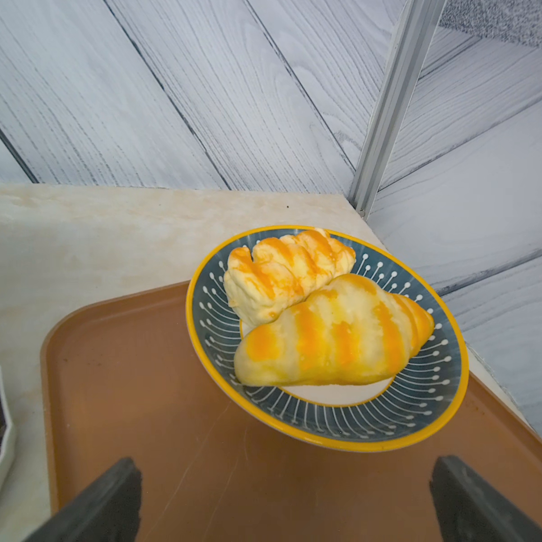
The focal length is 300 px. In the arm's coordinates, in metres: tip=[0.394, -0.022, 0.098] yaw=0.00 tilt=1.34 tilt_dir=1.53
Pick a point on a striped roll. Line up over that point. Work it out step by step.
Striped roll: at (337, 332)
Going straight down, the gripper lands at: (264, 537)
Error right in the picture ≈ 0.032 m
Error up in the picture ≈ 0.081 m
Picture right, in the arm's axes = (cos(yaw), sin(yaw)) = (cos(0.00), sin(0.00)) = (1.000, 0.000)
Picture up, in the arm's axes = (-sin(yaw), cos(yaw)) = (0.000, 1.000)
Move = error right · picture right + error up · picture up = 0.032 · (1.000, 0.000) + 0.081 · (0.000, 1.000) = (0.032, 0.081) m
Target = tip + move = (0.394, -0.022) + (0.032, 0.081) = (0.426, 0.059) m
Distance to move = √(0.032² + 0.081²) = 0.087 m
Lined up to begin with (within 0.02 m)? 0.087 ≥ 0.02, so no
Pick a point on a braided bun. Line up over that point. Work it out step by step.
Braided bun: at (287, 272)
Going straight down, the gripper lands at: (264, 537)
Error right in the picture ≈ 0.002 m
Error up in the picture ≈ 0.130 m
Picture right, in the arm's axes = (cos(yaw), sin(yaw)) = (cos(0.00), sin(0.00)) = (1.000, 0.000)
Picture up, in the arm's axes = (-sin(yaw), cos(yaw)) = (0.000, 1.000)
Move = error right · picture right + error up · picture up = 0.002 · (1.000, 0.000) + 0.130 · (0.000, 1.000) = (0.002, 0.130) m
Target = tip + move = (0.394, -0.022) + (0.002, 0.130) = (0.396, 0.108) m
Distance to move = √(0.002² + 0.130²) = 0.130 m
Lined up to begin with (within 0.02 m)? 0.130 ≥ 0.02, so no
